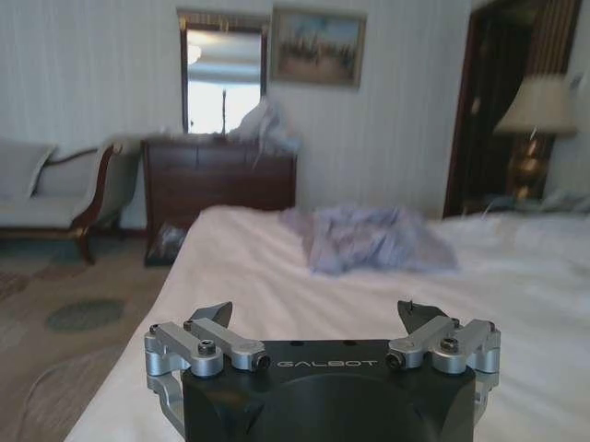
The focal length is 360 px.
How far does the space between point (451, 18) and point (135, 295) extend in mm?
3436

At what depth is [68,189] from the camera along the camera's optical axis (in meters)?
2.952

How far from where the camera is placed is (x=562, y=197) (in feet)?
6.496

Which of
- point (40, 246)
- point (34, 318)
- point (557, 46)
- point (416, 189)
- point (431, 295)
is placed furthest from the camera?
point (416, 189)

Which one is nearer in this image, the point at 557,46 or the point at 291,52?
the point at 557,46

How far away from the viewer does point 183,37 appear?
115.15 inches

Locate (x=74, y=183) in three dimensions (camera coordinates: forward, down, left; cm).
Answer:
(295.9, -34.5, 182.5)

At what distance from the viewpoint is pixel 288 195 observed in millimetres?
2911

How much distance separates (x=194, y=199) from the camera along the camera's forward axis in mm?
2803

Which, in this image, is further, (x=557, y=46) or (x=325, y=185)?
(x=325, y=185)

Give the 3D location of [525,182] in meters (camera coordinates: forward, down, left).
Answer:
(2.252, -0.268, -1.419)

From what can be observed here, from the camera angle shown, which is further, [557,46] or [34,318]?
[557,46]

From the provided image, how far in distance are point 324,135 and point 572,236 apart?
2.440 metres

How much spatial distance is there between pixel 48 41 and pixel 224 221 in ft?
9.004

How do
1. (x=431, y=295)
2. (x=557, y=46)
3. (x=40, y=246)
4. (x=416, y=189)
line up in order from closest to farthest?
1. (x=431, y=295)
2. (x=557, y=46)
3. (x=40, y=246)
4. (x=416, y=189)

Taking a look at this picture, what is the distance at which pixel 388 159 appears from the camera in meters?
3.460

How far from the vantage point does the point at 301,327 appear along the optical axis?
0.569m

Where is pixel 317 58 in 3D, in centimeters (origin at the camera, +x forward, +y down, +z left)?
(314.8, -145.4, -17.8)

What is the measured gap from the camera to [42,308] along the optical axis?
1.901 metres

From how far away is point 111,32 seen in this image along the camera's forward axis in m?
2.888

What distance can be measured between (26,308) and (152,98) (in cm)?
190.4

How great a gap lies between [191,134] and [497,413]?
278.3 centimetres

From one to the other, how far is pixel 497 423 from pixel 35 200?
318.5 cm
